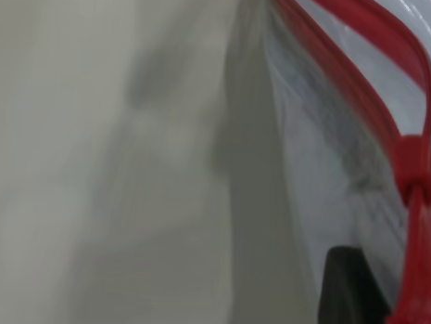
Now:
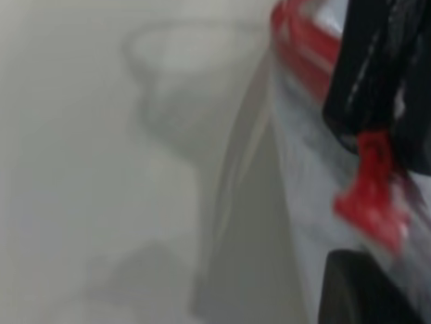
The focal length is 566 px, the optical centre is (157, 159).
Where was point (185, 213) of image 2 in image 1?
[173, 132]
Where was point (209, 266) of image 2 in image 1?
[201, 189]
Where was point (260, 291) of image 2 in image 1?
[260, 213]
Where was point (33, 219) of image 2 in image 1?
[1, 147]
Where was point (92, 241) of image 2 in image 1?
[68, 168]
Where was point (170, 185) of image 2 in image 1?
[154, 103]
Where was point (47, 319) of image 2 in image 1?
[21, 255]
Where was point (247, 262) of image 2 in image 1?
[245, 182]
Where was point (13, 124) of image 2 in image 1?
out of view
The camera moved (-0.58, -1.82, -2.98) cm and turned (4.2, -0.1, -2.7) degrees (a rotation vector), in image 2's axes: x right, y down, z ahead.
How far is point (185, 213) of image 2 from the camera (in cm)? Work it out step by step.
Match in image 1: (173, 132)
Lens distortion: small
With the camera's turn undone = (173, 132) rotated by (-4.2, 0.1, 2.7) degrees = (174, 174)
Parallax in y = 174 - 213 = -39 px
Pixels from centre = 174 - 159 = 15 px
Depth = (focal length * move down - pixels from centre * move ahead) / parallax = (566 * (-1.82) - 15 * (-2.98)) / (-39) = (-1030.12 - (-44.7)) / (-39) = -985.42 / (-39) = 25.3 cm
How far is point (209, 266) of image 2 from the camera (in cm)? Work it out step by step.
Match in image 1: (201, 189)
Lens distortion: small
With the camera's turn undone = (201, 189) rotated by (-4.2, 0.1, 2.7) degrees = (200, 233)
Parallax in y = 233 - 266 = -33 px
Pixels from centre = 233 - 159 = 74 px
Depth = (focal length * move down - pixels from centre * move ahead) / parallax = (566 * (-1.82) - 74 * (-2.98)) / (-33) = (-1030.12 - (-220.52)) / (-33) = -809.6 / (-33) = 24.5 cm
